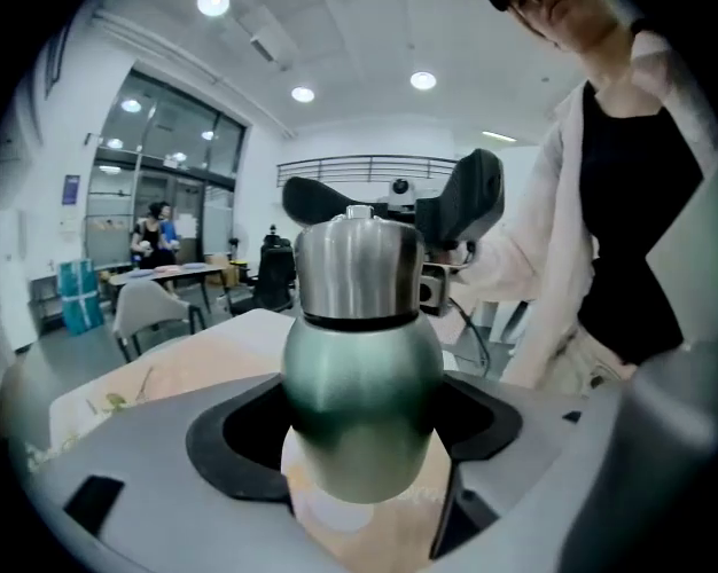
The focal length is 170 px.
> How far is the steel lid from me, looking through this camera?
0.063 meters
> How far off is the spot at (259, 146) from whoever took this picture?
3.966 meters
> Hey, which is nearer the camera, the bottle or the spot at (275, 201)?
the bottle
